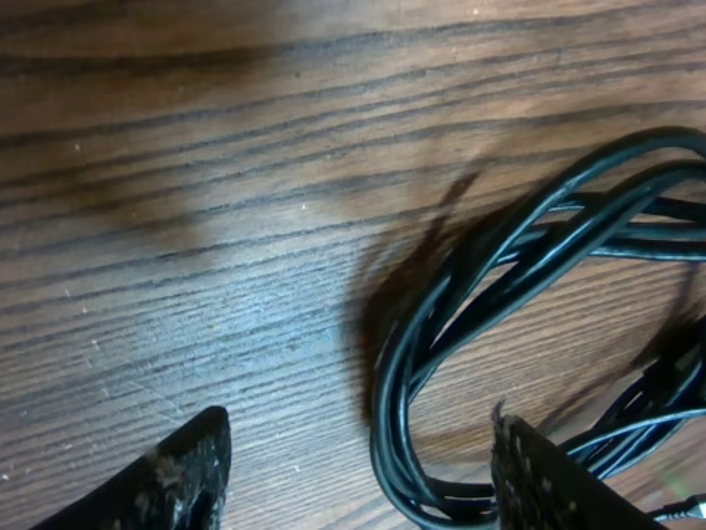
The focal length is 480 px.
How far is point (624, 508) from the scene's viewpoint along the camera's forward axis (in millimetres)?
58

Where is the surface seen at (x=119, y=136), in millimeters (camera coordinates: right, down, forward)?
(-45, -25, 94)

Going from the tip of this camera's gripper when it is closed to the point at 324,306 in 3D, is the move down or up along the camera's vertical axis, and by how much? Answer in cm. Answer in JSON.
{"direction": "up", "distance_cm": 2.3}

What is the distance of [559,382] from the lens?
175 mm

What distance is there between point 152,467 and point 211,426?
0.053 ft

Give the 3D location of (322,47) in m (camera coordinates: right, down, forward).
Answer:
(-0.006, -0.044, 0.096)

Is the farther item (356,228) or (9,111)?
(356,228)

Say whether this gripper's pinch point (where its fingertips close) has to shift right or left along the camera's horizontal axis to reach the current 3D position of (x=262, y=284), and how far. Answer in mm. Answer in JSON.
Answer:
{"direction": "left", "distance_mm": 25}

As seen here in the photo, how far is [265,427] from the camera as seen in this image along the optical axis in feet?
0.471

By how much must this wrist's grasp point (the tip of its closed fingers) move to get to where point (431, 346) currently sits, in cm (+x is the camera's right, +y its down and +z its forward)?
(1.9, -1.2, 3.1)

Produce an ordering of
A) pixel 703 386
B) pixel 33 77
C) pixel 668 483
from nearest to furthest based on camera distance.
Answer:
pixel 33 77 → pixel 703 386 → pixel 668 483

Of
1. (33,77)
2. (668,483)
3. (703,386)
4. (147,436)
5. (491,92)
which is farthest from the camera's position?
(668,483)

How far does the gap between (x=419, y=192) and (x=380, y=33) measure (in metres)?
0.038

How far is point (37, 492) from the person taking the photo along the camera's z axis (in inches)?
5.18

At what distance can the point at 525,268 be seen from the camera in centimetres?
11.8

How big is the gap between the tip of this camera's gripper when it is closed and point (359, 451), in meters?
0.072

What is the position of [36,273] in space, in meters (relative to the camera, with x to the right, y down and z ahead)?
(-0.067, 0.002, 0.103)

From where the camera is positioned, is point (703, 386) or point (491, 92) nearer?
point (491, 92)

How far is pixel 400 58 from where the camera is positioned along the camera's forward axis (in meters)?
0.101

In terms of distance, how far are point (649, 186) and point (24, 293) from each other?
5.78 inches

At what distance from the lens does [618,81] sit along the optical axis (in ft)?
0.390

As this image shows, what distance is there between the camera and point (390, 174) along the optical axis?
0.114 m

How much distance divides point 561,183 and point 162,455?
0.106 metres

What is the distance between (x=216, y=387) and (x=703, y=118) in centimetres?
15.7

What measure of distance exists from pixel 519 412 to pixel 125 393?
13.4cm

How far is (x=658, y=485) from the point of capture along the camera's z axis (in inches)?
9.57

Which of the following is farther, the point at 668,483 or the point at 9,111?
the point at 668,483
